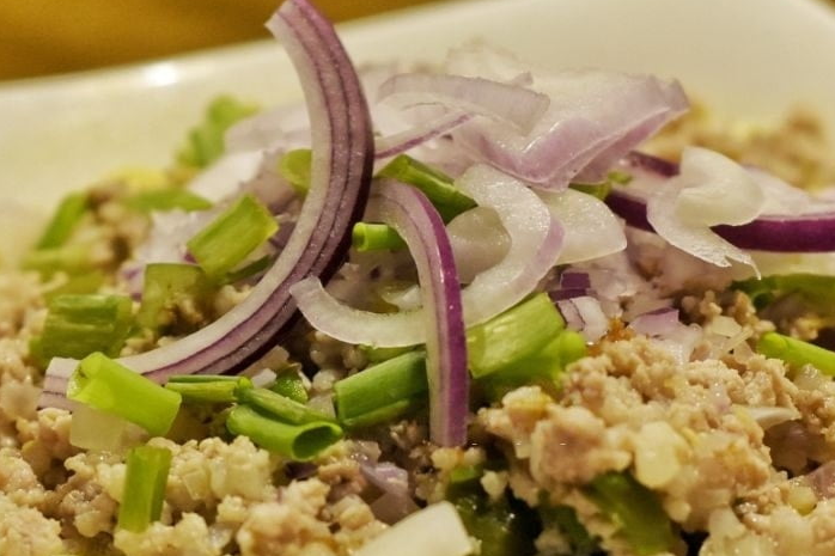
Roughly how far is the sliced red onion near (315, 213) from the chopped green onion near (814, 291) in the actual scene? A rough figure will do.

79 mm

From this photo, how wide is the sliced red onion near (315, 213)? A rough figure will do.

7 mm

